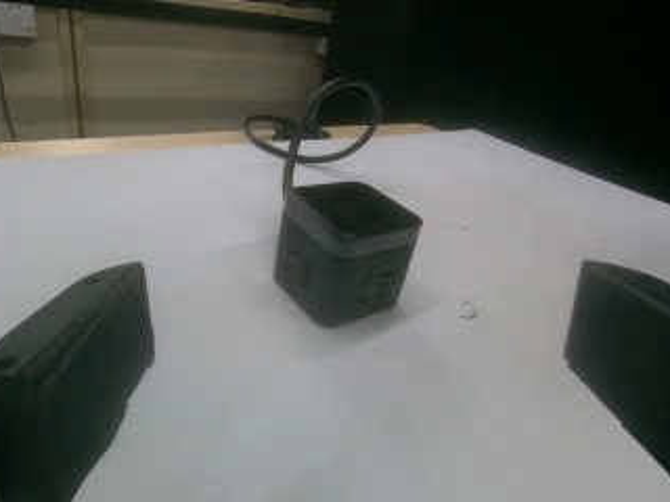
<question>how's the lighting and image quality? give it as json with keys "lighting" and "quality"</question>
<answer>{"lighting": "dim indoor light with a very dark background on the right", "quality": "a bit soft and grainy"}</answer>
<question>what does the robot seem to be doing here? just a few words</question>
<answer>reaching to grasp the power cube</answer>
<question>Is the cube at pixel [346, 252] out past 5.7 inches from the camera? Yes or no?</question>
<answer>Yes</answer>
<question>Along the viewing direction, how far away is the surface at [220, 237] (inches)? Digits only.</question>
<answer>11.8</answer>
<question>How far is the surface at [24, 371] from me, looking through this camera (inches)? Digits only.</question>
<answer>2.0</answer>
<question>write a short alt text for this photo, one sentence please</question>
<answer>a dark cube-shaped power strip with a looping cord sits on a white table between two black gripper fingers.</answer>
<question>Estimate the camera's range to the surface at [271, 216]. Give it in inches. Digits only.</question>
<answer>13.4</answer>
